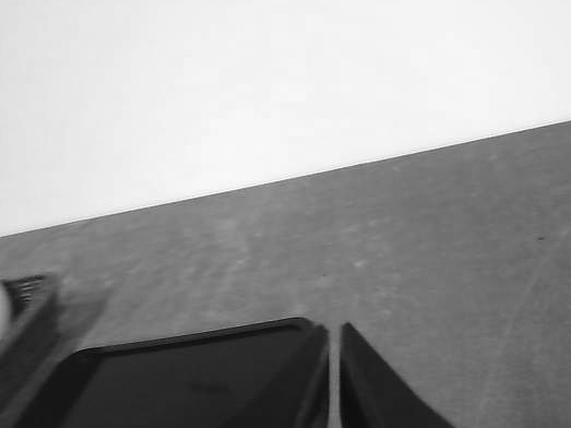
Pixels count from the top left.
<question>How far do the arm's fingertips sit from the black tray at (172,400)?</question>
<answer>Roughly 34.3 cm.</answer>
